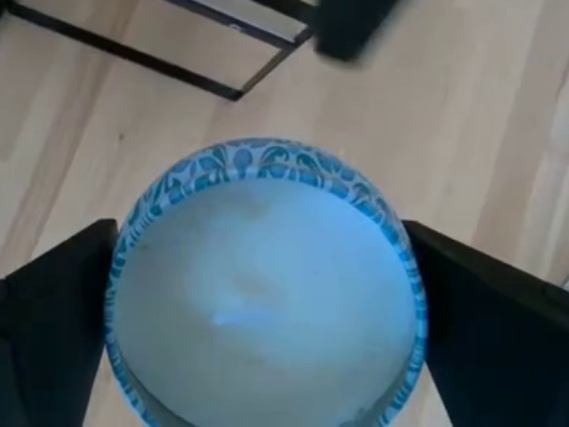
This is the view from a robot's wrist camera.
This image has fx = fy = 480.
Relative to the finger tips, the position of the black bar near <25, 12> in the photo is higher.
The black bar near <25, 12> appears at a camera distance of 386 mm.
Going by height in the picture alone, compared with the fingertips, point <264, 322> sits lower.
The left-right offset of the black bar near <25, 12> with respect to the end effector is 168 mm to the left.
